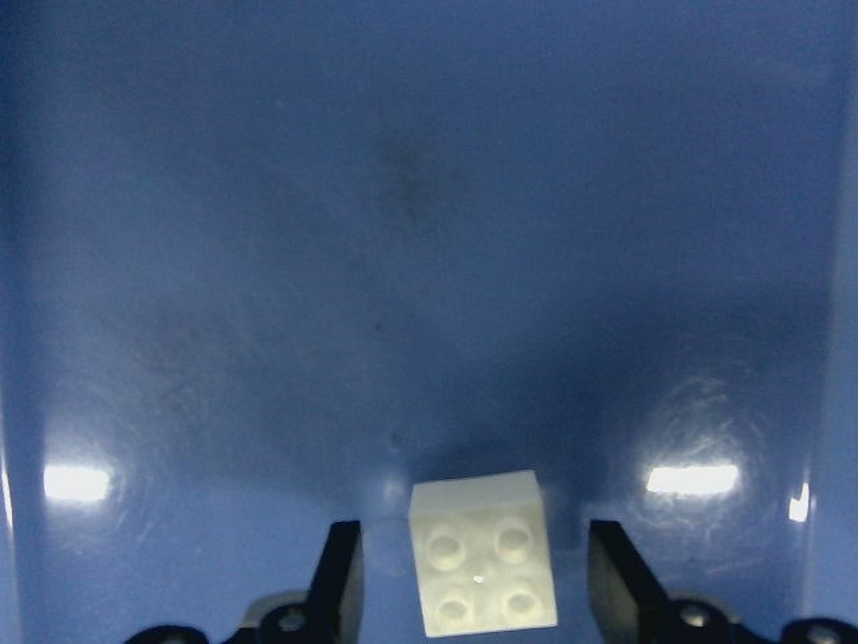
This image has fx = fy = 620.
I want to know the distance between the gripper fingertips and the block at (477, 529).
16 mm
